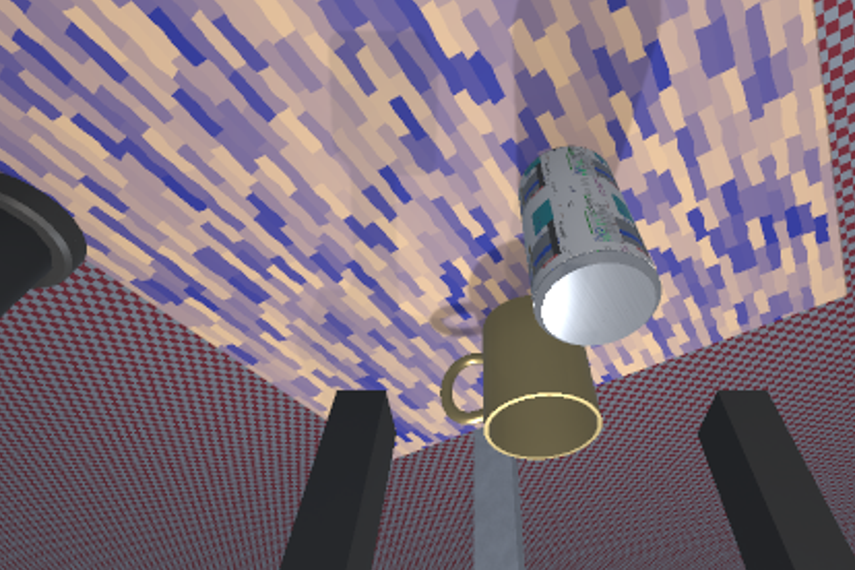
(1) How far is pixel (438, 172) beyond where the jaws currently end, along the gripper axis?
Solution: To be level with pixel (438, 172), the gripper must still advance 240 mm.
(2) Lateral offset direction of the can at (583, 250) relative to the TCP: left or right?
Solution: The side of the gripper that the can at (583, 250) is on is the right.
(3) In this image, is the mug at (529, 374) less than 200 mm from the tips of the fingers?
Solution: no
